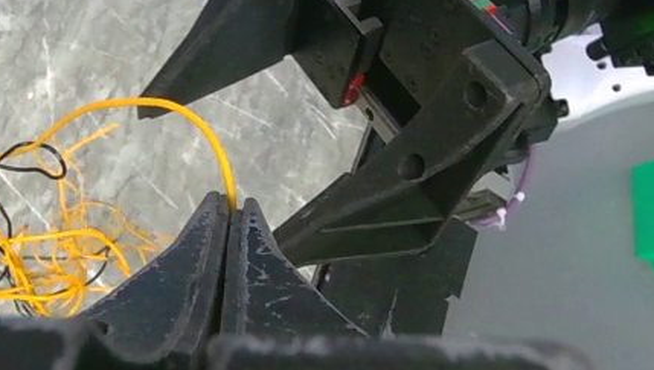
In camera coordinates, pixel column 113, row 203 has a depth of 45.7 centimeters.
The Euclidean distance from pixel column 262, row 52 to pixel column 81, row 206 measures 22.4 centimeters.
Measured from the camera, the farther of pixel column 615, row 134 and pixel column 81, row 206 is pixel column 615, row 134.
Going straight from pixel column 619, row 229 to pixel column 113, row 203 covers 51.5 centimeters.
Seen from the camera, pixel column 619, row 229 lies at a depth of 70.8 centimeters.
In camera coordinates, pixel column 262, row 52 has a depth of 28.9 centimeters.
